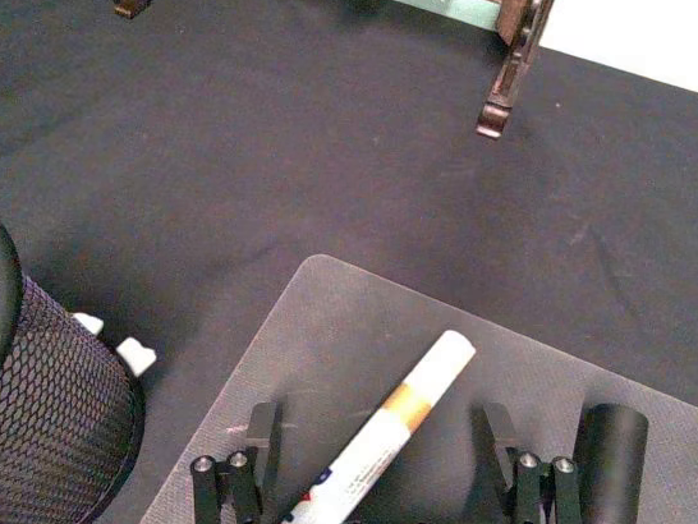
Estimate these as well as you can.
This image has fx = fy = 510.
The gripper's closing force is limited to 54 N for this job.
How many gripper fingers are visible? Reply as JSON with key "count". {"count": 2}
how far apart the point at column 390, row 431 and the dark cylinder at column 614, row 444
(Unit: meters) 0.077
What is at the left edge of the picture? A black mesh container.
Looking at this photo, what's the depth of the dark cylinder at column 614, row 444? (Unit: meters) 0.171
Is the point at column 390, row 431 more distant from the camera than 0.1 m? Yes.
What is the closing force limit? 54 N
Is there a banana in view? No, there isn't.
